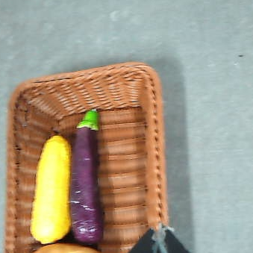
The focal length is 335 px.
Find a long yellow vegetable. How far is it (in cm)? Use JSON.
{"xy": [52, 189], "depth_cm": 39.8}
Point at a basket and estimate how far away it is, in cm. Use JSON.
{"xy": [148, 142], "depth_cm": 40.5}
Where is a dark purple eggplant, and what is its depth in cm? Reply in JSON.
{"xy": [85, 184], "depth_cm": 39.4}
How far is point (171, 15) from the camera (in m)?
0.455
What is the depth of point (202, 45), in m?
0.440
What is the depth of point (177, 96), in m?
0.437
